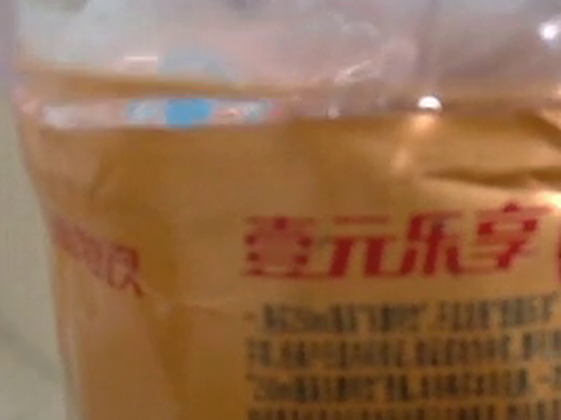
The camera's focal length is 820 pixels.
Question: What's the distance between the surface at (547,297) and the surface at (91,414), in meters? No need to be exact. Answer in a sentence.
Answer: They're about 0.03 metres apart.

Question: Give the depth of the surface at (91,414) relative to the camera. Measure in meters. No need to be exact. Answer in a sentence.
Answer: Its depth is about 0.06 metres.

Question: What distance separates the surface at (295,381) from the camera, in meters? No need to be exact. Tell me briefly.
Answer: Maybe 0.05 metres.

